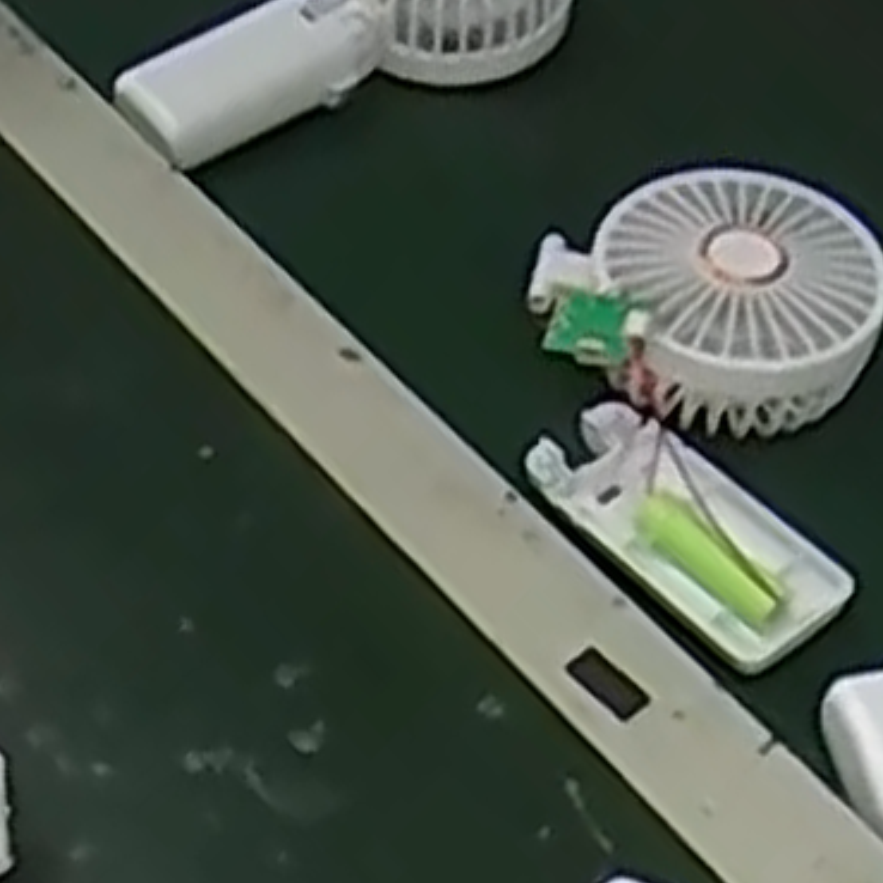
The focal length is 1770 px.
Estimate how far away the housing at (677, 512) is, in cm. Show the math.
Edge pixels: (579, 416), (819, 630)
True span ≈ 9.2 cm
Span in pixels = √((819 - 579)² + (630 - 416)²) = 322 px
Depth = focal length · true span / span in pixels = 1770 · 9.2 / 322 = 50.6 cm
